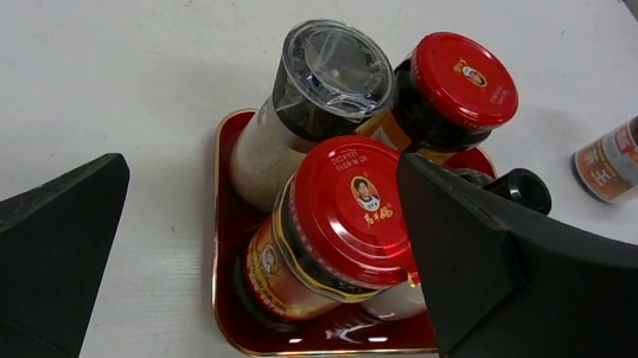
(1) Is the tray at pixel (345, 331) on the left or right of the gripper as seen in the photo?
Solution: right
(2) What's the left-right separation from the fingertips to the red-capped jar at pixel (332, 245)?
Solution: right by 27 mm
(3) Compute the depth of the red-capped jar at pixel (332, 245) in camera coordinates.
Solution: 174 mm
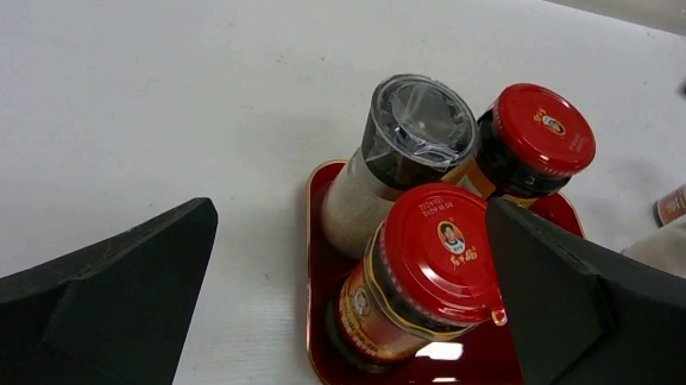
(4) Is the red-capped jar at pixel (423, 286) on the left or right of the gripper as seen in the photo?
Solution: right
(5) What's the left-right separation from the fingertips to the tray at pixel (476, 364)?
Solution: right by 83 mm
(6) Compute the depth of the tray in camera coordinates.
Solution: 319 mm
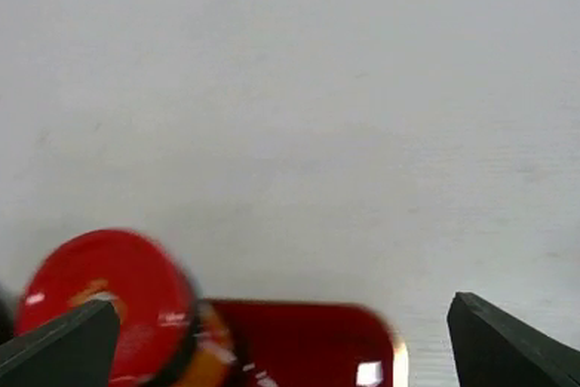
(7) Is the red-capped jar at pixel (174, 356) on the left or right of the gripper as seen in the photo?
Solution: left
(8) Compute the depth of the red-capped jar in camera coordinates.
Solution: 219 mm
